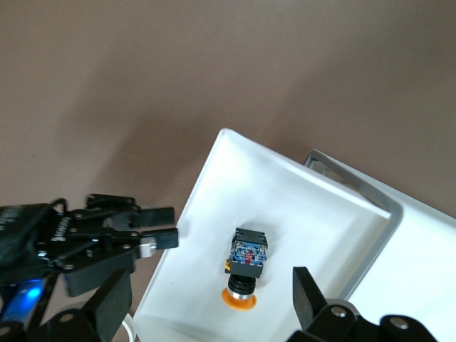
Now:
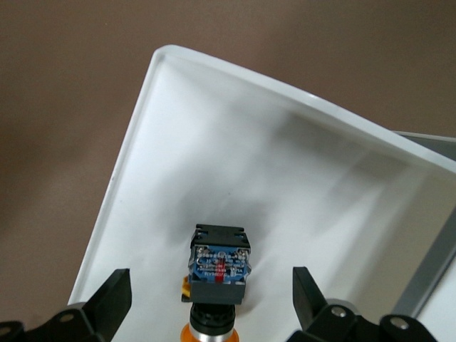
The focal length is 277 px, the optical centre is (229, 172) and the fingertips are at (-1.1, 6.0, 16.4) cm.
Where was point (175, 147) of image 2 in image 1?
[227, 180]
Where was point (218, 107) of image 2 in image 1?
[253, 160]
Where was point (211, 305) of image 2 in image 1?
[241, 276]
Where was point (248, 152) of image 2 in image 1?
[270, 187]
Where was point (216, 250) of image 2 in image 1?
[247, 245]
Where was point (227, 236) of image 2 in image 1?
[254, 237]
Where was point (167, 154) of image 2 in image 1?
[222, 184]
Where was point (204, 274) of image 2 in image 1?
[239, 258]
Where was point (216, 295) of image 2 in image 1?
[245, 271]
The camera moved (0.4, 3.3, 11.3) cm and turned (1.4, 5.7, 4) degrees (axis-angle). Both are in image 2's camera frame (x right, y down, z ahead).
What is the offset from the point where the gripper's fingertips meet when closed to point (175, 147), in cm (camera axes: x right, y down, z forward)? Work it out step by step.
Same point in image 1: (227, 180)
Lens distortion: small
Corrected for the turn = (227, 180) rotated by (-1.4, -5.7, -4) degrees = (200, 188)
Shift in y = 188 - 147 = 41 px
Pixels from centre = 188 - 172 = 16 px
Depth = (focal length * move down - pixels from centre * move ahead) / shift = (277 * 3.3 - 16 * 11.3) / 41 = (914.1 - 180.8) / 41 = 733.3 / 41 = 17.9 cm
Right of the camera = (x - centre x) * depth / focal length = (175 - 229) * 17.9 / 277 = -3.5 cm
Down from the camera = (y - centre y) * depth / focal length = (147 - 172) * 17.9 / 277 = -1.6 cm
Offset = (right, down, depth) - fingertips = (-3.5, -1.6, 17.9) - (-1.1, 6.0, 16.4) = (-2.4, -7.6, 1.5) cm
Between the fingers? no
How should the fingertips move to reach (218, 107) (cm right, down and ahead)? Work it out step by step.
Same point in image 1: (253, 160)
Lens distortion: small
Corrected for the turn = (253, 160) rotated by (-1.4, -5.7, -4) degrees = (225, 166)
Shift in y = 166 - 107 = 59 px
Pixels from centre = 166 - 172 = -6 px
Depth = (focal length * move down - pixels from centre * move ahead) / shift = (277 * 3.3 - (-6) * 11.3) / 59 = (914.1 - (-67.8)) / 59 = 981.9 / 59 = 16.6 cm
Right of the camera = (x - centre x) * depth / focal length = (218 - 229) * 16.6 / 277 = -0.7 cm
Down from the camera = (y - centre y) * depth / focal length = (107 - 172) * 16.6 / 277 = -3.9 cm
Offset = (right, down, depth) - fingertips = (-0.7, -3.9, 16.6) - (-1.1, 6.0, 16.4) = (0.4, -9.9, 0.2) cm
Between the fingers? no
